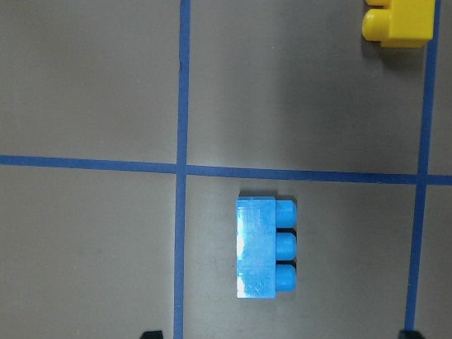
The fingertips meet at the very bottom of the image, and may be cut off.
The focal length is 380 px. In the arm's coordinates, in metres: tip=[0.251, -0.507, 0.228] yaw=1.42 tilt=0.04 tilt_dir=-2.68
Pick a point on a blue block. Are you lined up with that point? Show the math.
Blue block: at (263, 245)
Going straight down, the gripper lands at: (273, 243)
Error right in the picture ≈ -0.010 m
Error up in the picture ≈ -0.002 m
Picture right, in the arm's axes = (cos(yaw), sin(yaw)) = (cos(1.42), sin(1.42)) = (0.150, 0.989)
Picture up, in the arm's axes = (-sin(yaw), cos(yaw)) = (-0.989, 0.150)
Move = error right * picture right + error up * picture up = -0.010 * (0.150, 0.989) + (-0.002) * (-0.989, 0.150) = (0.000, -0.010) m
New position = tip + move = (0.251, -0.507) + (0.000, -0.010) = (0.251, -0.517) m
Distance to move = sqrt(0.000^2 + (-0.010)^2) = 0.010 m
Lined up (within 0.02 m)? 0.010 < 0.02, so yes
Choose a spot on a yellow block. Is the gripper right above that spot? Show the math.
Yellow block: at (402, 24)
Going straight down, the gripper lands at: (273, 243)
Error right in the picture ≈ 0.116 m
Error up in the picture ≈ 0.195 m
Picture right, in the arm's axes = (cos(yaw), sin(yaw)) = (cos(1.42), sin(1.42)) = (0.150, 0.989)
Picture up, in the arm's axes = (-sin(yaw), cos(yaw)) = (-0.989, 0.150)
Move = error right * picture right + error up * picture up = 0.116 * (0.150, 0.989) + 0.195 * (-0.989, 0.150) = (-0.175, 0.144) m
New position = tip + move = (0.251, -0.507) + (-0.175, 0.144) = (0.076, -0.363) m
Distance to move = sqrt((-0.175)^2 + 0.144^2) = 0.227 m
Lined up (within 0.02 m)? 0.227 >= 0.02, so no
